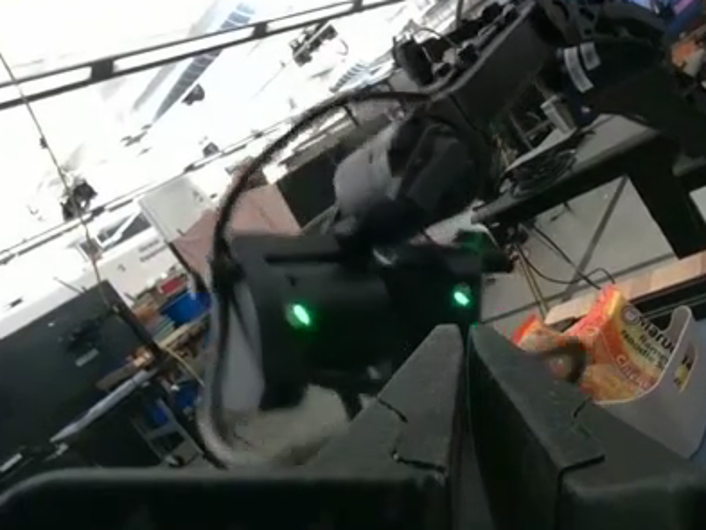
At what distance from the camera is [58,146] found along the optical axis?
4603mm

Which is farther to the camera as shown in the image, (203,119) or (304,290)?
(203,119)

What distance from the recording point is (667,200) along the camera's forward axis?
0.996 m

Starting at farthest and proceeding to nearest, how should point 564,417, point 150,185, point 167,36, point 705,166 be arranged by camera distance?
point 150,185, point 167,36, point 705,166, point 564,417

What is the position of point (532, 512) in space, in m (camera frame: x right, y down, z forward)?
(0.021, 0.029, 0.066)

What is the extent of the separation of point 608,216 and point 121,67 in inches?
138.50

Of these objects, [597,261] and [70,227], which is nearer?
[597,261]

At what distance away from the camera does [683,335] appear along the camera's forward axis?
0.493m

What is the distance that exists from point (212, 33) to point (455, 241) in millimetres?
4635

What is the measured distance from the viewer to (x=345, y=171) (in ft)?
1.001

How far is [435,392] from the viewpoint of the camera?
0.076 m

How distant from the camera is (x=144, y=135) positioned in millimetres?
4887

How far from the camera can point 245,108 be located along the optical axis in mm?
5115

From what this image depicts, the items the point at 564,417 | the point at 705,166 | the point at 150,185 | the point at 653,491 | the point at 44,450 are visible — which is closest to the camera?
the point at 653,491

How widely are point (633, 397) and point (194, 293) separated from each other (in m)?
4.645

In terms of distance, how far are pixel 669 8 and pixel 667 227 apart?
497 mm

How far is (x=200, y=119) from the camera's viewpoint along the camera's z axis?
503.3 cm

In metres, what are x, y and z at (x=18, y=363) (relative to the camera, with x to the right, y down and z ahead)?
(-1.709, 0.506, 3.177)

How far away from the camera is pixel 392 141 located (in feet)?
0.910

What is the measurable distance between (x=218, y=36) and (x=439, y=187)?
4.665 metres

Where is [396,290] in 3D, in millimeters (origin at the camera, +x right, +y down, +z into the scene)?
(21, 12, 272)

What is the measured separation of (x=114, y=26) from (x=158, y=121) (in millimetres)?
983

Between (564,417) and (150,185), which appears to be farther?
(150,185)
